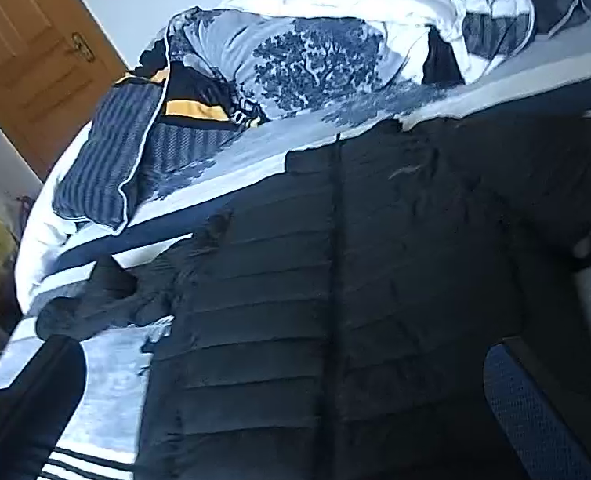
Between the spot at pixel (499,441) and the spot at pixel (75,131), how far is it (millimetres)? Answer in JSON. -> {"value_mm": 2689}
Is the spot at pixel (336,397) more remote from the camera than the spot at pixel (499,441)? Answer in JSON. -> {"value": true}
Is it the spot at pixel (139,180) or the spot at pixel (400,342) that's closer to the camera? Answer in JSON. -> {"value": "spot at pixel (400,342)"}
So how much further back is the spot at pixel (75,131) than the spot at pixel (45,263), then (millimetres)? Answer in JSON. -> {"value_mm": 1209}
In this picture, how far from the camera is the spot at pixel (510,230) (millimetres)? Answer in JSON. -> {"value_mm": 497}
